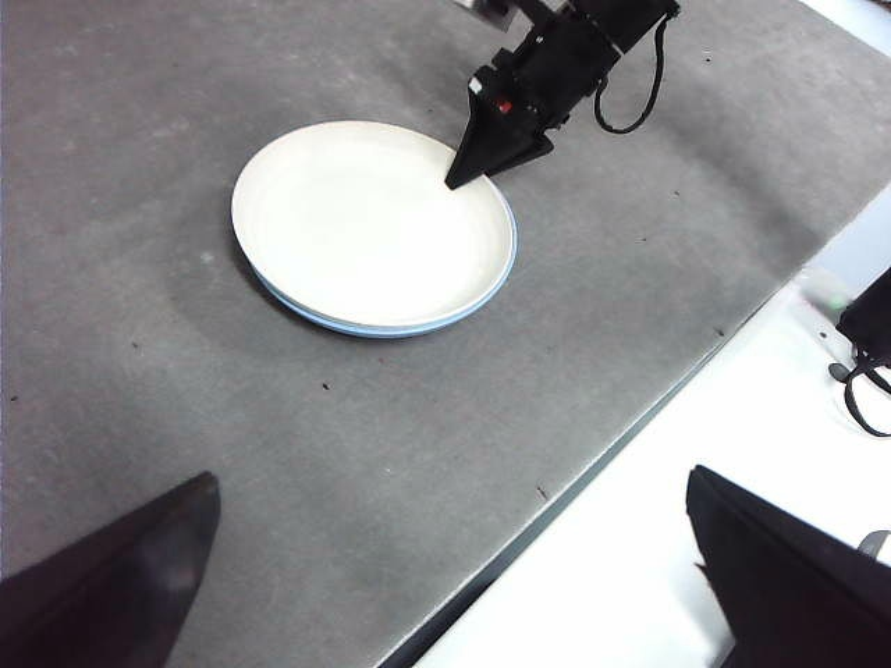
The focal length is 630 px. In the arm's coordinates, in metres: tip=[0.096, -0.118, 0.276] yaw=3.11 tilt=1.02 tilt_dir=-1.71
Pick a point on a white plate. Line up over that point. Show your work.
White plate: at (365, 224)
Going straight down, the gripper lands: below the picture
Offset right in the picture ~ -0.033 m
Offset up in the picture ~ 0.307 m
Picture right, in the arm's axes = (cos(yaw), sin(yaw)) = (cos(3.11), sin(3.11)) = (-1.000, 0.032)
Picture up, in the arm's axes = (-sin(yaw), cos(yaw)) = (-0.032, -1.000)
Move = offset right * picture right + offset up * picture up = -0.033 * (-1.000, 0.032) + 0.307 * (-0.032, -1.000) = (0.023, -0.308) m
Target = tip + move = (0.096, -0.118) + (0.023, -0.308) = (0.119, -0.426) m
Length of the move = sqrt(0.023**2 + (-0.308)**2) = 0.309 m
Lined up before the move (within 0.02 m)? 0.309 >= 0.02, so no
